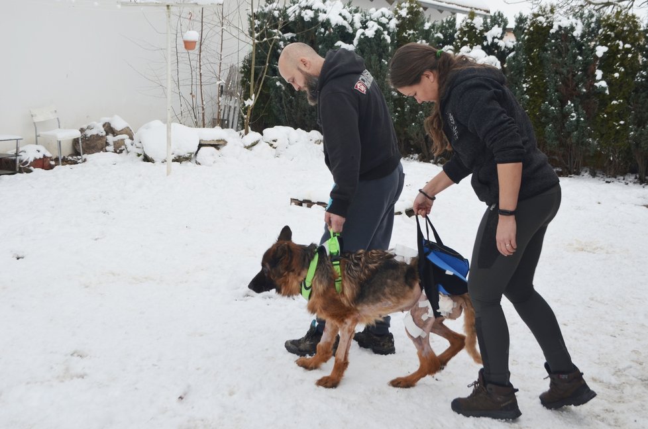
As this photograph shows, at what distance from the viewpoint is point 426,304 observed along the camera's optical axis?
10.2 ft

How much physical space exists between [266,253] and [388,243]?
99 centimetres

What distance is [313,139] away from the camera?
11.0 metres

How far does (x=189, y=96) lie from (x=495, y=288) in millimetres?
10634

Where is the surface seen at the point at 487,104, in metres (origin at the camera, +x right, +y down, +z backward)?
(0.75, -0.50, -2.34)

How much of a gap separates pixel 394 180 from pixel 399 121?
7.77 meters

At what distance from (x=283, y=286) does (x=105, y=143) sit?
796cm

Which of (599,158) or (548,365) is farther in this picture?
(599,158)

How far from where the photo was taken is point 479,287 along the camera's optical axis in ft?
8.54

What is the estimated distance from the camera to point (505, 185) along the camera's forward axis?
2377 mm

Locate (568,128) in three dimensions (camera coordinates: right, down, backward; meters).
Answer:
(4.41, -1.56, -9.24)

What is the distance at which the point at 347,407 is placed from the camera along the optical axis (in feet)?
9.29

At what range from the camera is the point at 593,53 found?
8.90 metres

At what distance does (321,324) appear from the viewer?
11.7 feet

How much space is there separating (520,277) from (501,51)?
8528mm

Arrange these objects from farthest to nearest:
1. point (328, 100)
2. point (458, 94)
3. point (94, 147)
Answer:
point (94, 147), point (328, 100), point (458, 94)

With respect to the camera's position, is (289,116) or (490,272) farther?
(289,116)

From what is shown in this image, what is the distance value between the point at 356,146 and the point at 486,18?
337 inches

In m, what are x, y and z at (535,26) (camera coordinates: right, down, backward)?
(3.95, -3.53, -9.59)

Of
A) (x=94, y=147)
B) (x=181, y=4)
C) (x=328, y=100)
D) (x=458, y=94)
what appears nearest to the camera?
(x=458, y=94)

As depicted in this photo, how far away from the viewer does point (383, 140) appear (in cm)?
329

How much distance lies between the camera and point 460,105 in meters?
2.44
